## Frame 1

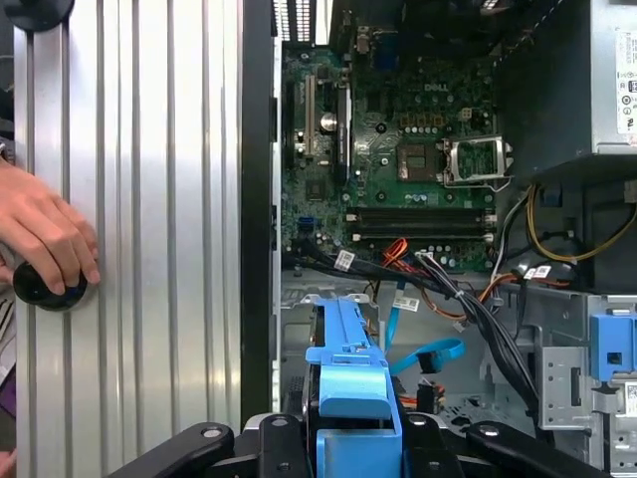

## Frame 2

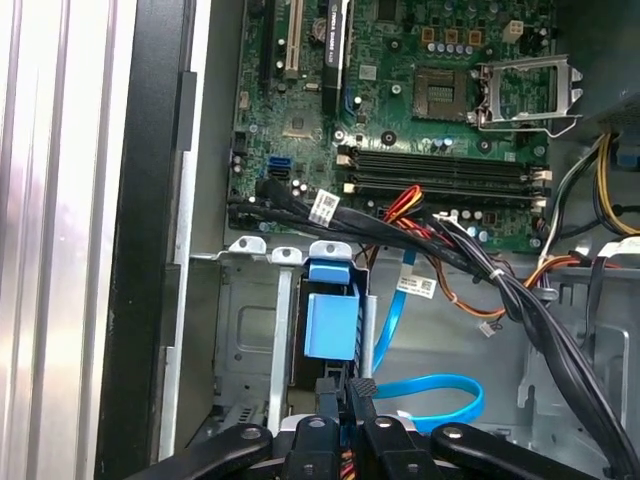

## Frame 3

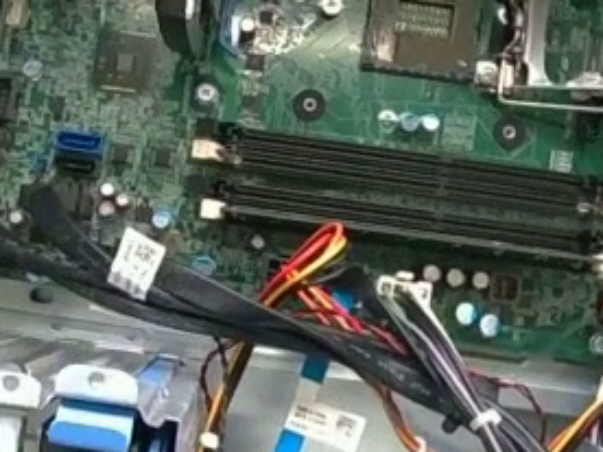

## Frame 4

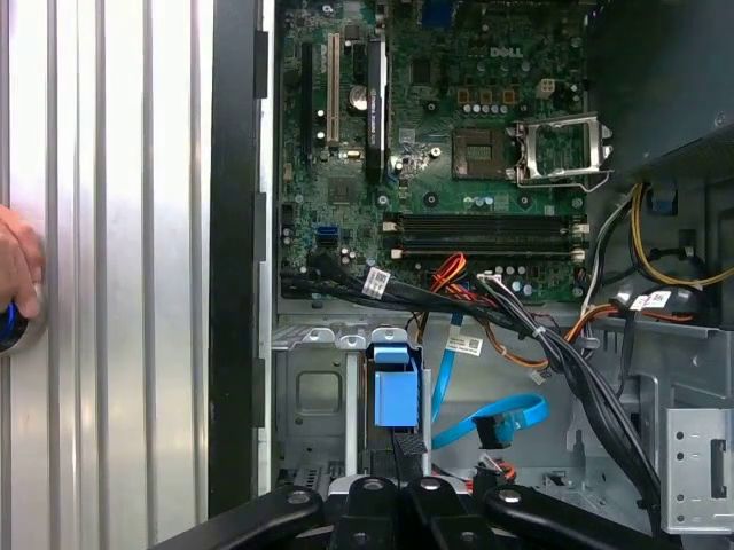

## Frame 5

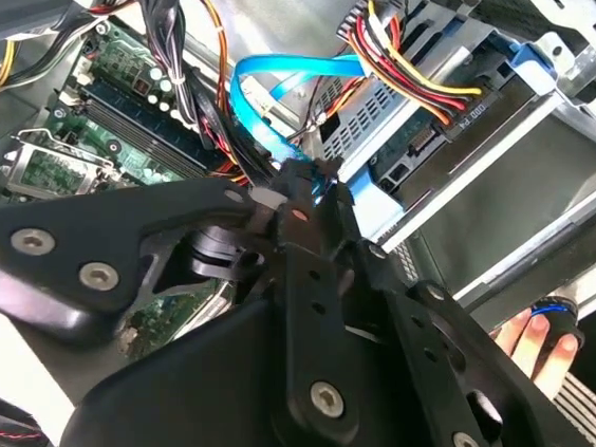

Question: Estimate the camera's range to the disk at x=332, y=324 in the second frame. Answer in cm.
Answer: 16.4 cm

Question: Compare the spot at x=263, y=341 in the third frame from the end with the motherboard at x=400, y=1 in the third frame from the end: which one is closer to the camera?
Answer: the spot at x=263, y=341 in the third frame from the end

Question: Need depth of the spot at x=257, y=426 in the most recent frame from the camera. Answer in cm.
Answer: 6.1 cm

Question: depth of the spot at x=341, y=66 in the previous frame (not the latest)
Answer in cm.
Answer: 35.7 cm

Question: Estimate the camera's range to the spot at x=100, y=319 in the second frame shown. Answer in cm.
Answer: 32.0 cm

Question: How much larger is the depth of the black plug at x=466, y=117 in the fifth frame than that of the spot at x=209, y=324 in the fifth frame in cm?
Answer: 8.1 cm

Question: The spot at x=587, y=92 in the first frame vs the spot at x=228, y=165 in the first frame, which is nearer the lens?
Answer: the spot at x=587, y=92 in the first frame

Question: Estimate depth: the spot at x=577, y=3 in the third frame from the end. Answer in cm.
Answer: 33.5 cm

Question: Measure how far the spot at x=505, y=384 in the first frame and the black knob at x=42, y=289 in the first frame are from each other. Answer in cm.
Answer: 48.2 cm

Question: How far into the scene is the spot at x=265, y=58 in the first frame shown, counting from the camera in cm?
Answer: 26.9 cm

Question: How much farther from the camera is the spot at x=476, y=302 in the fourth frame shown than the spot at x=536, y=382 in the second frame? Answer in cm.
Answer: 4.8 cm

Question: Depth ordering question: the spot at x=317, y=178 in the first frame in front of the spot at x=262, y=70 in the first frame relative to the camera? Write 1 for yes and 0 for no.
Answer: 0

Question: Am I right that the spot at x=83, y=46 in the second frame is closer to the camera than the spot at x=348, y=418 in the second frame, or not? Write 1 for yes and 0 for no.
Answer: 0

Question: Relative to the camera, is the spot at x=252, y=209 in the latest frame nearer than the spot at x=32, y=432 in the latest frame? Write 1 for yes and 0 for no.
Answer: 1

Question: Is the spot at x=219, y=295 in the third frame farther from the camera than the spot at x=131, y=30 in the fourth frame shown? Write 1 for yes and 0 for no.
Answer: 0

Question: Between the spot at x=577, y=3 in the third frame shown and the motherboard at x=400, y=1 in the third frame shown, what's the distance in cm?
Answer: 6.6 cm

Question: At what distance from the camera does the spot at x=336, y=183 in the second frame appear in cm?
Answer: 30.4 cm

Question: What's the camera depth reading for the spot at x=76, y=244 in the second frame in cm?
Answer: 32.3 cm

